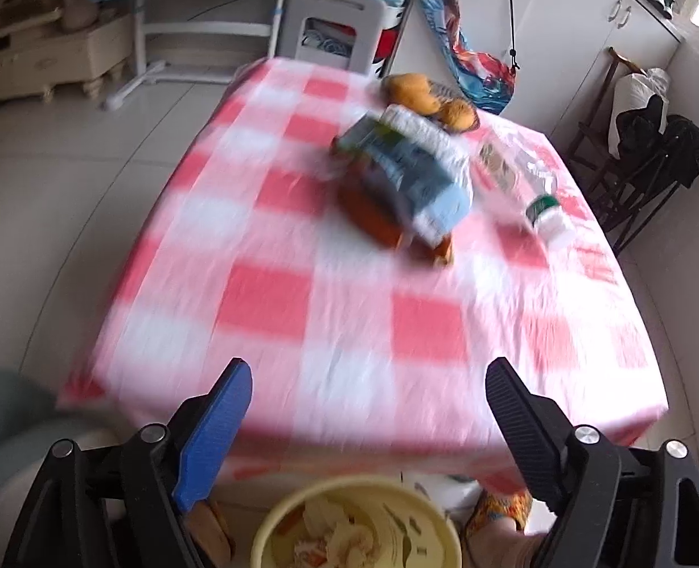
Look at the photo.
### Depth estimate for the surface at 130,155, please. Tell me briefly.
I'd say 86.5cm.

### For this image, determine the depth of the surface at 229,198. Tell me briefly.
Looks like 26.4cm.

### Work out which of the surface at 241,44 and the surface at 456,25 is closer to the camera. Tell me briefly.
That's the surface at 456,25.

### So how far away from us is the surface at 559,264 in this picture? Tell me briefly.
Close to 31.6cm.

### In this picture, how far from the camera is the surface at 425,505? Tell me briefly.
Estimated at 31.1cm.

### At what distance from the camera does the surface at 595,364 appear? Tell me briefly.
Its depth is about 24.7cm.

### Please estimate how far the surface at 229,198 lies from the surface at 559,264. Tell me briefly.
They're about 32.0cm apart.

